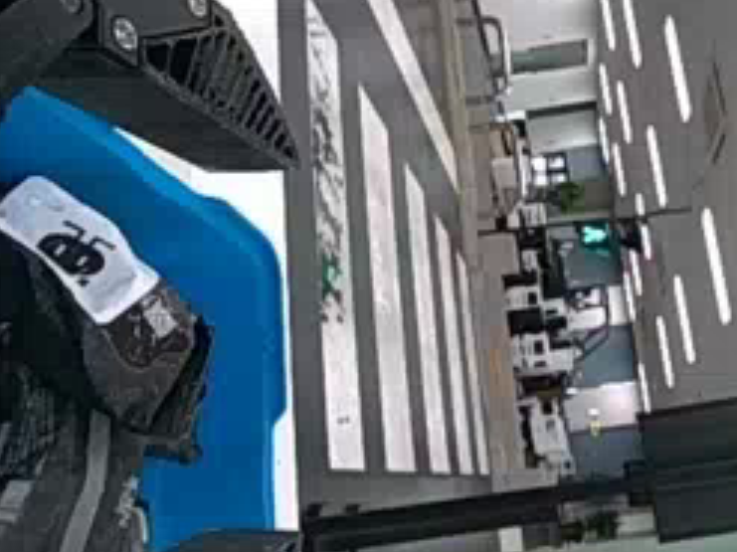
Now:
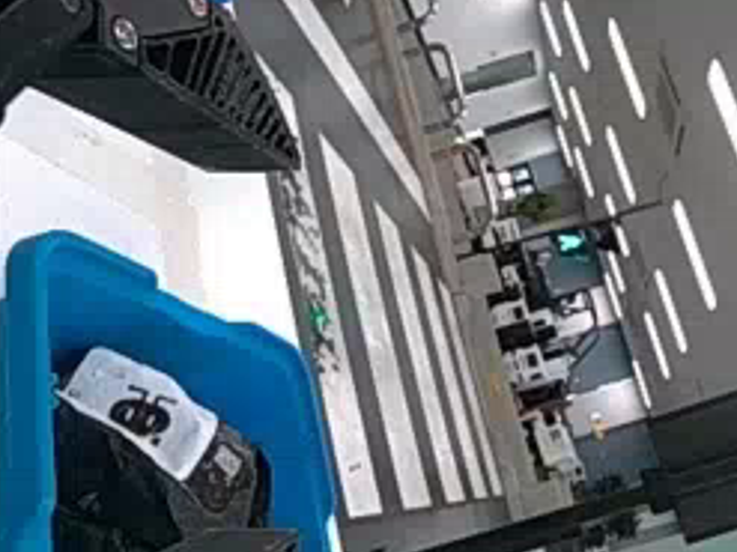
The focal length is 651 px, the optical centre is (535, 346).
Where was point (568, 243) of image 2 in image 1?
[592, 235]
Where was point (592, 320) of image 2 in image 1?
[604, 318]
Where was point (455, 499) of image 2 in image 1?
[439, 470]
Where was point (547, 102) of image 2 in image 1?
[593, 94]
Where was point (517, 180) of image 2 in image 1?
[552, 167]
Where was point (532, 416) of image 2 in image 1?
[530, 402]
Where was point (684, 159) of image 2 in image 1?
[720, 169]
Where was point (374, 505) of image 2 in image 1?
[357, 461]
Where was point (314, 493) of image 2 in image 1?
[264, 395]
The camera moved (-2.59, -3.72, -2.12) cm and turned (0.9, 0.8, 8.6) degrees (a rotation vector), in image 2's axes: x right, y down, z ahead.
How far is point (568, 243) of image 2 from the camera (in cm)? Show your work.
In image 1: (592, 235)
Lens distortion: small
With the camera's turn undone = (592, 235) rotated by (-0.9, -0.8, -8.6) degrees = (566, 239)
Disparity in y = 239 - 243 = -4 px, too small to triangulate
Estimated depth ~ 794.4 cm
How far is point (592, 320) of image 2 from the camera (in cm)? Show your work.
In image 1: (604, 318)
Lens distortion: small
With the camera's turn undone = (604, 318) rotated by (-0.9, -0.8, -8.6) degrees = (591, 319)
Disparity in x = 591 - 592 = -1 px, too small to triangulate
Estimated depth ~ 872.7 cm
